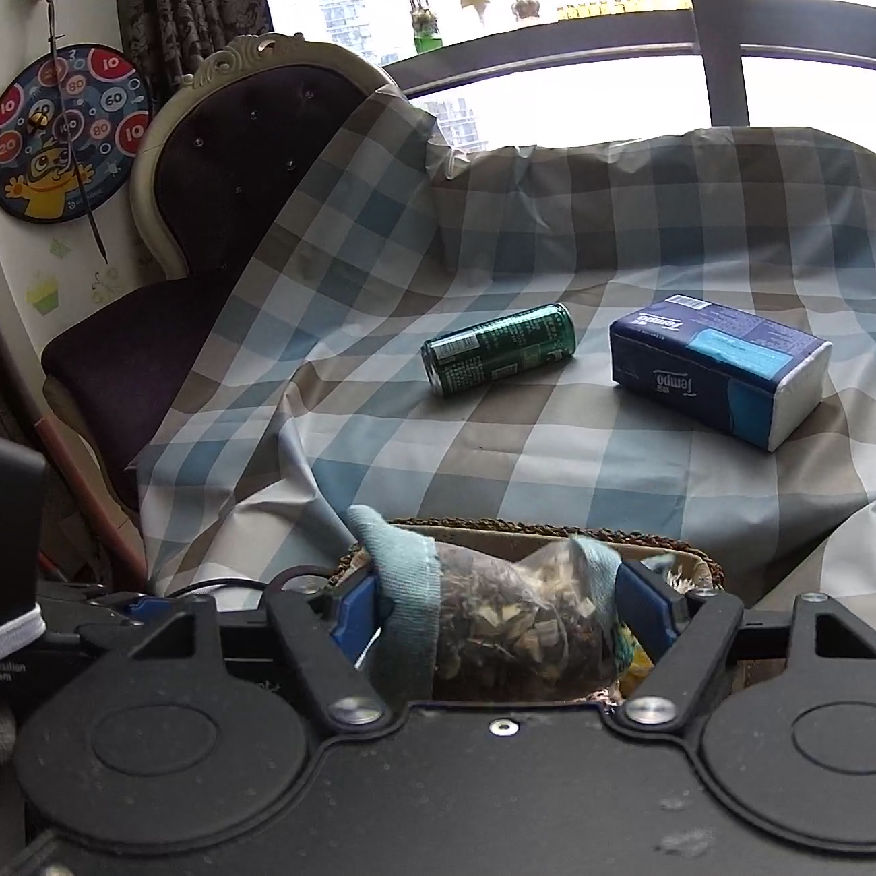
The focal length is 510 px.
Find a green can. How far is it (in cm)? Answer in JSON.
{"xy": [480, 354], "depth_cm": 44.6}
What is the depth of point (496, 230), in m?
0.71
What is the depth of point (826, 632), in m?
0.07
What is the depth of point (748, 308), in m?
0.52
